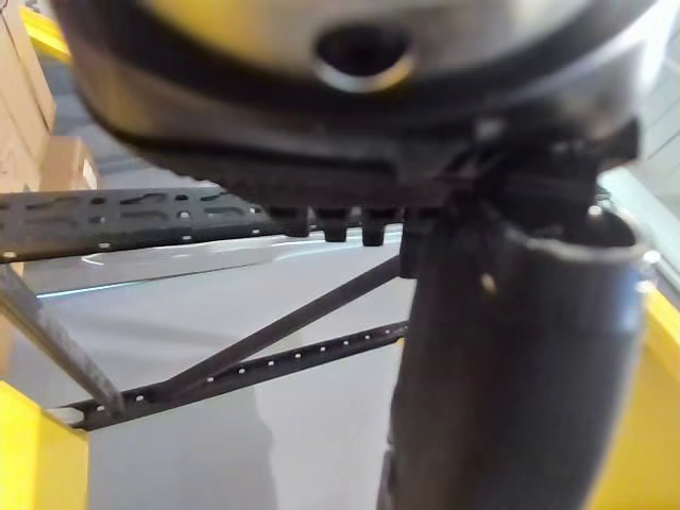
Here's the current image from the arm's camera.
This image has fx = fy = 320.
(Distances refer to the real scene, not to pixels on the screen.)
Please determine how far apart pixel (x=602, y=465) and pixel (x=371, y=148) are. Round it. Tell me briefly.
The estimated distance from pixel (x=371, y=148) to pixel (x=602, y=465) is 6 cm.

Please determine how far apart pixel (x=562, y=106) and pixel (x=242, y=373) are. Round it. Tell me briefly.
The estimated distance from pixel (x=242, y=373) to pixel (x=562, y=106) is 69 cm.

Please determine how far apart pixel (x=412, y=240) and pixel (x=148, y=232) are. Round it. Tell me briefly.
The estimated distance from pixel (x=148, y=232) to pixel (x=412, y=240) is 23 cm.

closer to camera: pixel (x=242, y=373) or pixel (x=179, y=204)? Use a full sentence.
When pixel (x=242, y=373) and pixel (x=179, y=204) are compared by distance to the camera, the closer is pixel (x=179, y=204).

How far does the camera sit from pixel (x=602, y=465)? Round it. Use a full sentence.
From the viewpoint of this photo, pixel (x=602, y=465) is 5 cm away.

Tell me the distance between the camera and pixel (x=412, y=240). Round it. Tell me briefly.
The distance between the lens and pixel (x=412, y=240) is 9 cm.

